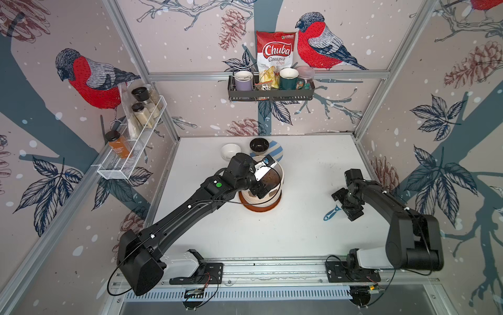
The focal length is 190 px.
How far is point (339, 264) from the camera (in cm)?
75.7
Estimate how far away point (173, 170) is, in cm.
108.5
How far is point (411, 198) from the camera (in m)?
0.852
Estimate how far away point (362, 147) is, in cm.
123.3
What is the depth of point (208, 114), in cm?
115.7
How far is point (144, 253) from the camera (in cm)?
38.9
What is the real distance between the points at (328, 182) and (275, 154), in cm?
33.4
